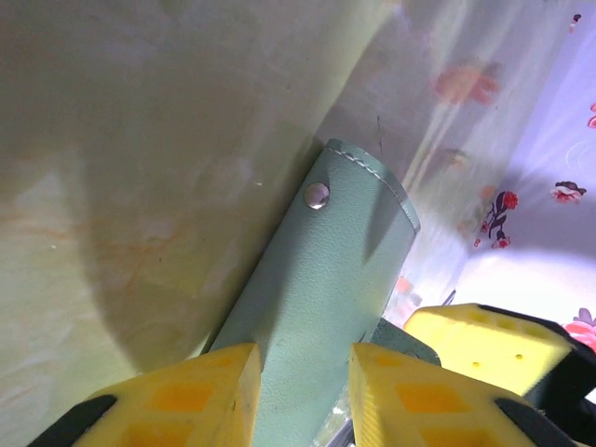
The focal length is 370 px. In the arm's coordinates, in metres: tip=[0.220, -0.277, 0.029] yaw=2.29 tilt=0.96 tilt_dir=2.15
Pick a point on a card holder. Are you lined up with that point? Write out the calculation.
Card holder: at (317, 279)
Going straight down, the gripper lands at: (296, 334)
Error right in the picture ≈ 0.010 m
Error up in the picture ≈ 0.011 m
Picture right, in the arm's axes = (cos(yaw), sin(yaw)) = (cos(2.29), sin(2.29)) = (-0.659, 0.752)
Picture up, in the arm's axes = (-sin(yaw), cos(yaw)) = (-0.752, -0.659)
Move = error right × picture right + error up × picture up = 0.010 × (-0.659, 0.752) + 0.011 × (-0.752, -0.659) = (-0.015, 0.000) m
New position = tip + move = (0.220, -0.277) + (-0.015, 0.000) = (0.205, -0.277) m
Distance to move = √((-0.015)² + 0.000²) = 0.015 m
Lined up (within 0.02 m)? 0.015 < 0.02, so yes
